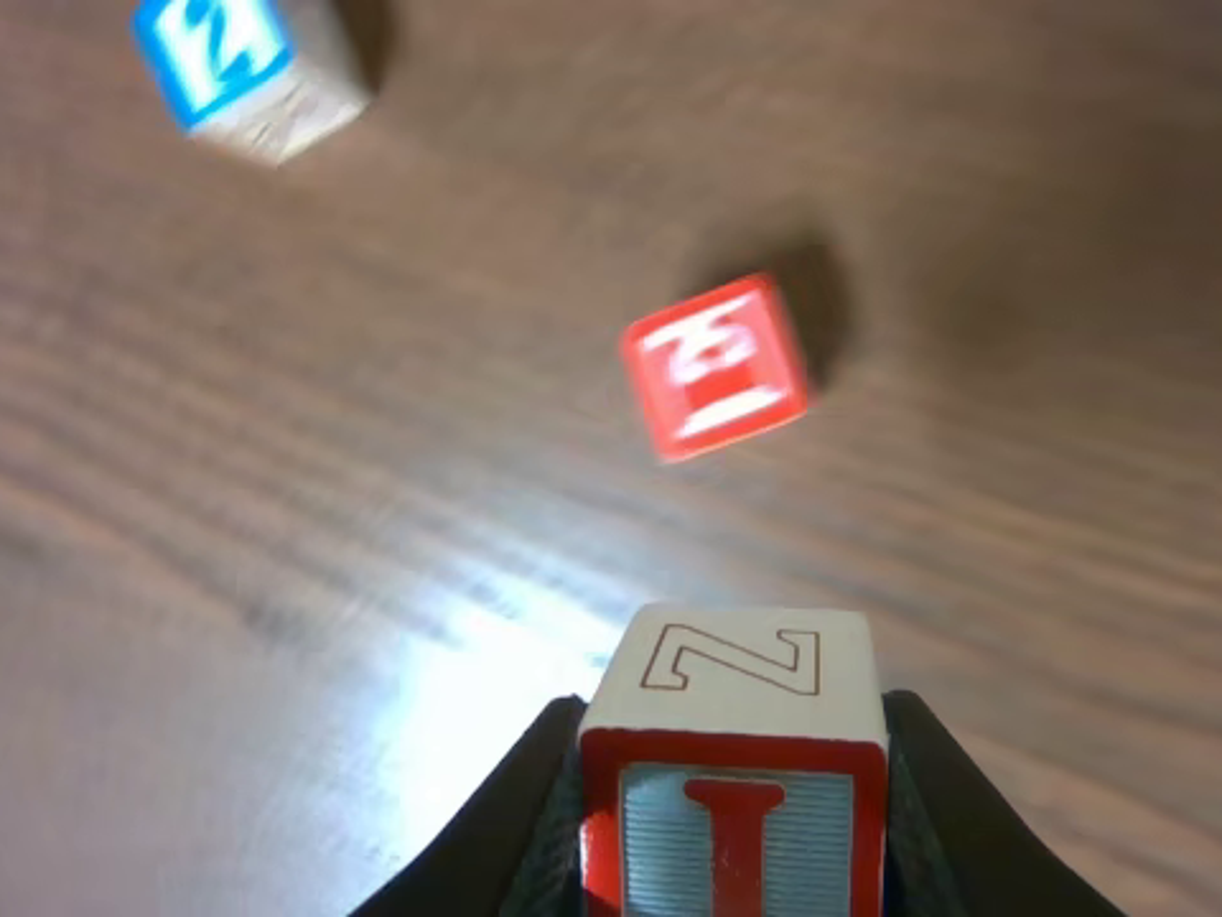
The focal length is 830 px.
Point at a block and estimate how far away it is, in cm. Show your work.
Location: (734, 739)
Edges: (581, 761), (887, 761)
Apparent size = 887 − 581 = 306 px
True size ≈ 2.9 cm
Distance from the camera = focal length × true size / apparent size = 830 × 2.9 / 306 = 7.9 cm
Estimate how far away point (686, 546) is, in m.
0.202
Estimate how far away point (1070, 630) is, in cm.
19.1
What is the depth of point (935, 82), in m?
0.184
